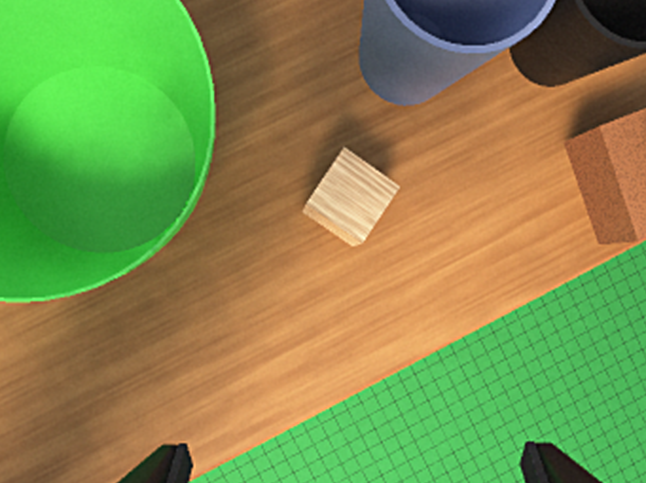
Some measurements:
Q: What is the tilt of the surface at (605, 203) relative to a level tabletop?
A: Approximately 90 deg
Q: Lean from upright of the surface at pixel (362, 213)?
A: Approximately 90 deg
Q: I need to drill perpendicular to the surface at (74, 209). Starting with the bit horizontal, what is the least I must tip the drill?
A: Approximately 90 deg
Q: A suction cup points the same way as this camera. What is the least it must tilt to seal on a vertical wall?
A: Approximately 84 deg
